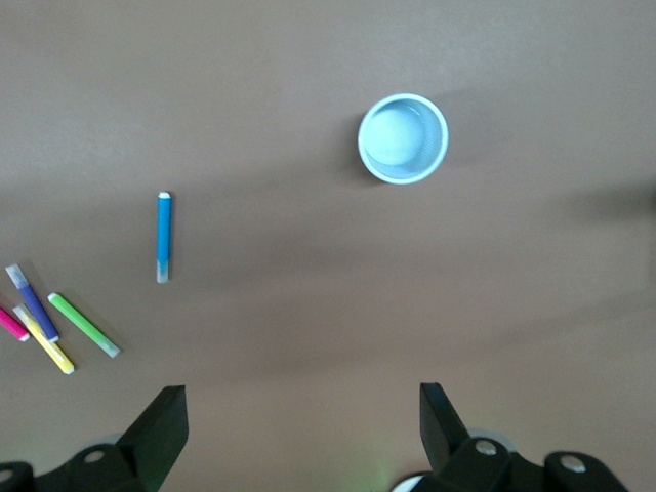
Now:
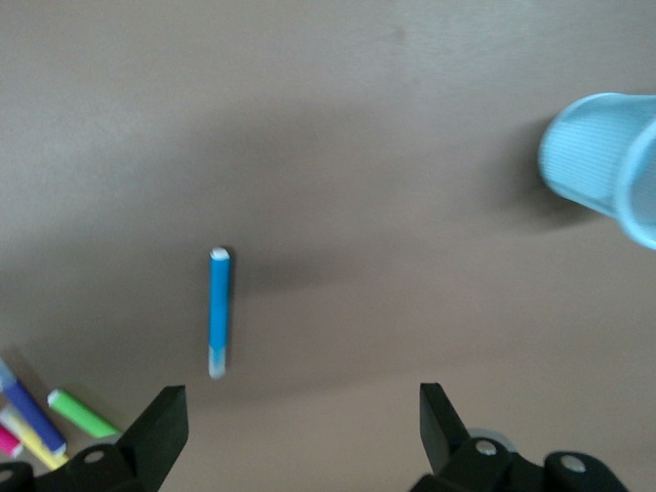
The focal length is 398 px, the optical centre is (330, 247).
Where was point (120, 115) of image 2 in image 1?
[105, 104]
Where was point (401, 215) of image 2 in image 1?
[277, 173]
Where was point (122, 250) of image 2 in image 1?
[103, 191]
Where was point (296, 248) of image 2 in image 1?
[213, 193]
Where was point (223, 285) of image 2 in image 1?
[165, 215]
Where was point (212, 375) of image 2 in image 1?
[159, 281]
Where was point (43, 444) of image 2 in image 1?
[43, 334]
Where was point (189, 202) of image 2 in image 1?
[145, 160]
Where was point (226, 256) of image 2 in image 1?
[168, 198]
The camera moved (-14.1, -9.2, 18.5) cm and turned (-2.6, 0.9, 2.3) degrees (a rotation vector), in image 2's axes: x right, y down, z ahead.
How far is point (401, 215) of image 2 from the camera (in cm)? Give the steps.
In image 1: (277, 173)
Lens distortion: small
Corrected for the turn = (277, 173) rotated by (2.6, -0.9, -2.3) degrees = (267, 156)
Shift in x = 267 - 401 = -134 px
Pixels from centre = 267 - 330 = -63 px
Depth = (focal length * move right - pixels from centre * move ahead) / shift = (398 * (-14.1) - (-63) * 18.5) / (-134) = (-5611.8 - (-1165.5)) / (-134) = -4446.3 / (-134) = 33.2 cm
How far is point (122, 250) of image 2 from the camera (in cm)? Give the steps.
In image 1: (103, 191)
Lens distortion: small
Corrected for the turn = (103, 191) rotated by (2.6, -0.9, -2.3) degrees = (91, 181)
Shift in y = 181 - 250 = -69 px
Pixels from centre = 181 - 247 = -66 px
Depth = (focal length * move down - pixels from centre * move ahead) / shift = (398 * (-9.2) - (-66) * 18.5) / (-69) = (-3661.6 - (-1221)) / (-69) = -2440.6 / (-69) = 35.4 cm
